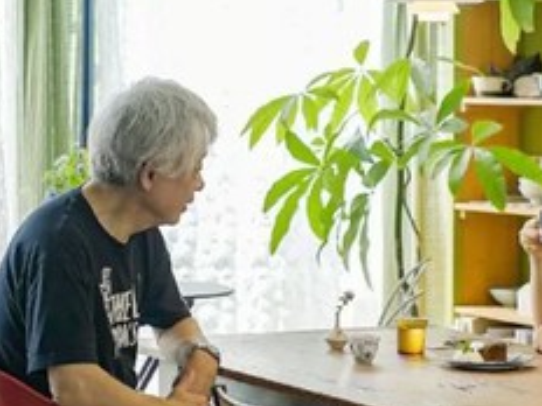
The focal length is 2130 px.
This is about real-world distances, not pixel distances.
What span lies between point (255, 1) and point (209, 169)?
62 cm

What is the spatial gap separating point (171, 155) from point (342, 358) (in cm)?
71

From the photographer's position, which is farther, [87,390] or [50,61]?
[50,61]

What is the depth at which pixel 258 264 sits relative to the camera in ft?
24.6

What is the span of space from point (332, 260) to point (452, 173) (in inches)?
47.3

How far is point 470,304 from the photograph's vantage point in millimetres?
7410

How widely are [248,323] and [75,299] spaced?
3.37 metres

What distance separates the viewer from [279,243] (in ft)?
22.8

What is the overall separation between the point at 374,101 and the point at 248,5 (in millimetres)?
741

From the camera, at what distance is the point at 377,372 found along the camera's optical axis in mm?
4509

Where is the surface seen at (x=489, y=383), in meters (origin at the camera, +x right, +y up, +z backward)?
(0.44, -0.37, -4.31)

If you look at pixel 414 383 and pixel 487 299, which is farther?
pixel 487 299

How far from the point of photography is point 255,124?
266 inches

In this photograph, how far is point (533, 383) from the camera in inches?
170

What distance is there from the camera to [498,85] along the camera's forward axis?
7.25 m

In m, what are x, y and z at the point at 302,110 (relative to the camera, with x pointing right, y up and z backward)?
(0.10, 0.30, -6.93)

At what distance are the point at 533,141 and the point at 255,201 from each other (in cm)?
99

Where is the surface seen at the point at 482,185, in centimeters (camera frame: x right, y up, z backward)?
(70, 6, -702)

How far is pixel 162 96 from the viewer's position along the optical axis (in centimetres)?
434

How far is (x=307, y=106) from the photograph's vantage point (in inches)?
267
